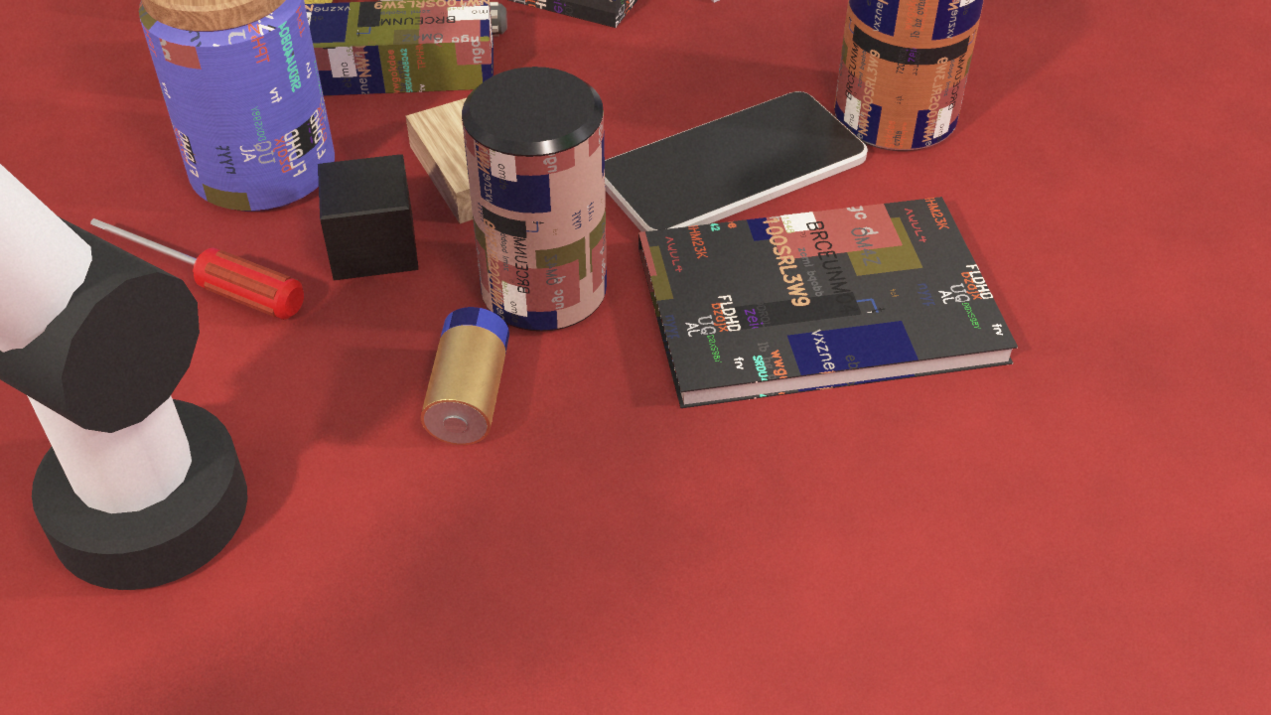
<question>Need depth of the book located at (819, 301) from the camera. In inches, please.</question>
<answer>Approx. 27.7 in</answer>
<question>Guess how far the screwdriver located at (232, 277) is from the lens. In inches, please.</question>
<answer>Approx. 27.7 in</answer>
<question>pixel (29, 180) further from lens than pixel (675, 348)
Return a boolean.</question>
<answer>True</answer>
<question>What's the distance from my viewpoint to the block located at (366, 216) (inches)?</question>
<answer>Approx. 27.7 in</answer>
<question>How far away from the viewer does the phone located at (731, 163) sit (inches)?</question>
<answer>Approx. 31.0 in</answer>
<question>distance from camera to pixel (364, 293) (inches)?</question>
<answer>Approx. 28.5 in</answer>
<question>Not the pixel distance, the real one: how far is the screwdriver located at (232, 277) from the block located at (366, 216) (inches)?</question>
<answer>Approx. 3.0 in</answer>
